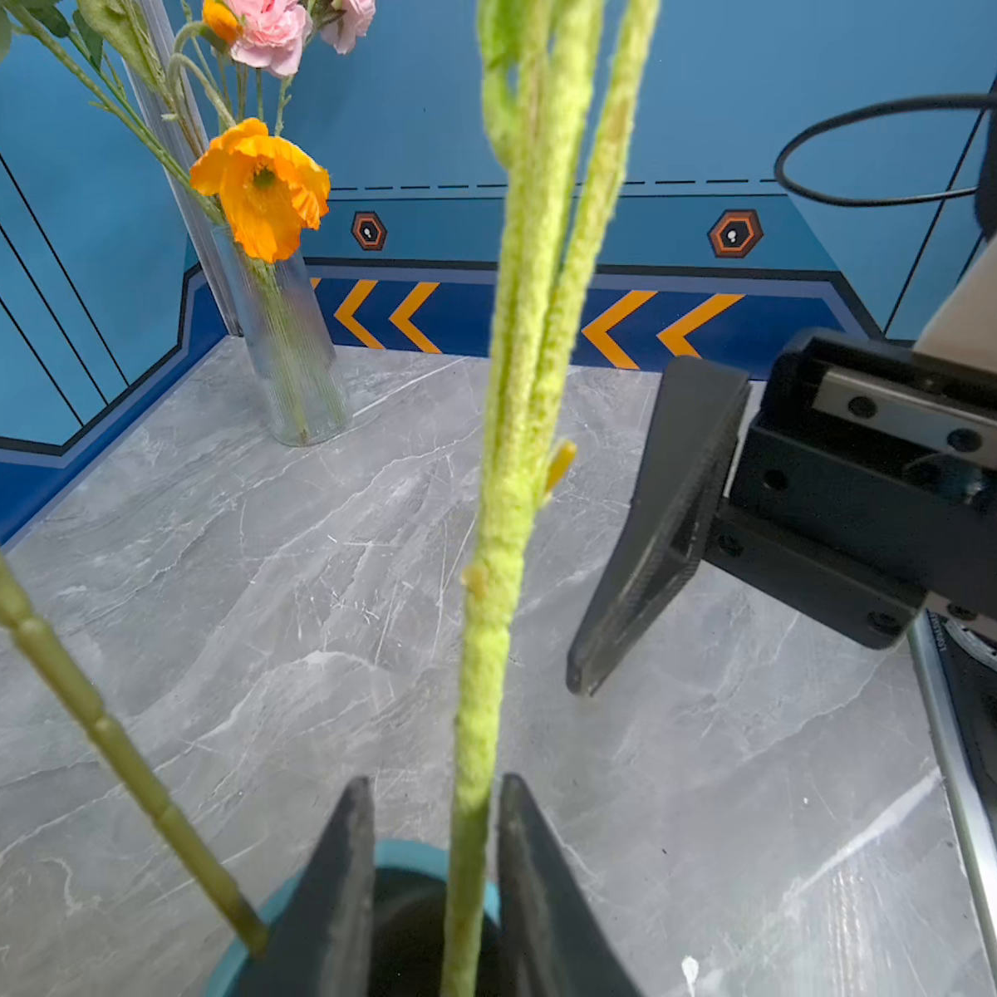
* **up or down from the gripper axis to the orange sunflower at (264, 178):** up
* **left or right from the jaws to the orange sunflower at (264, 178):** left
